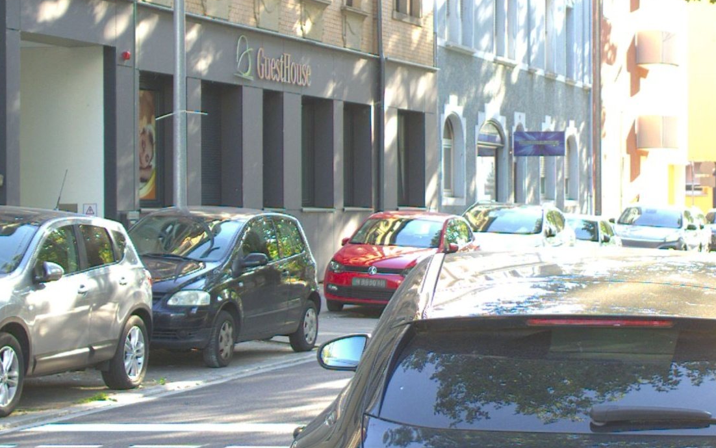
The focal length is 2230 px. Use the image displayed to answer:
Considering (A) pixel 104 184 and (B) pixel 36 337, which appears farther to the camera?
(A) pixel 104 184

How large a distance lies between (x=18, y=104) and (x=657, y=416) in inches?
897

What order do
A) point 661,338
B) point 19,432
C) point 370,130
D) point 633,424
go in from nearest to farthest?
point 633,424
point 661,338
point 19,432
point 370,130

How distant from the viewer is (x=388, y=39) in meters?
43.2

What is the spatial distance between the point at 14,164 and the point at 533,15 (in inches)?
1182

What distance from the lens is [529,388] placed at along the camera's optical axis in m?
5.49

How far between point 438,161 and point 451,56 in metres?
2.39

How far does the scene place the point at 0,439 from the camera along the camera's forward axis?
628 inches

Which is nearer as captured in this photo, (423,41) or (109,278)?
(109,278)

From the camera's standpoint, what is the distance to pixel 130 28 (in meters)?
30.4

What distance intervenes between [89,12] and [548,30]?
29.4 meters

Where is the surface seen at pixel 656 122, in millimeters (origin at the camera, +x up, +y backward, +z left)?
(3317, -73383, -9798)

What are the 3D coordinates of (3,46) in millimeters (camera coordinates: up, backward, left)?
(2152, -27159, 4333)

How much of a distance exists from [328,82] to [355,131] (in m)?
1.93

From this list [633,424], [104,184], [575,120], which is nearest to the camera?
[633,424]

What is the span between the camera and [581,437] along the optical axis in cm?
533

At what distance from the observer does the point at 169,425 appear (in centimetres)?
1668

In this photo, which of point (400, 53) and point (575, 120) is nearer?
point (400, 53)

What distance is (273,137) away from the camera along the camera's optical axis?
36.4 metres

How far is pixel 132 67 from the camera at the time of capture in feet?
101

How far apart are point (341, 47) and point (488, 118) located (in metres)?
11.5

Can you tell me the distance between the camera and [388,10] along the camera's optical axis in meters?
43.1

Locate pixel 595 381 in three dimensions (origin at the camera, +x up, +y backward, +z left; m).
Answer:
(-0.39, -5.49, -0.58)
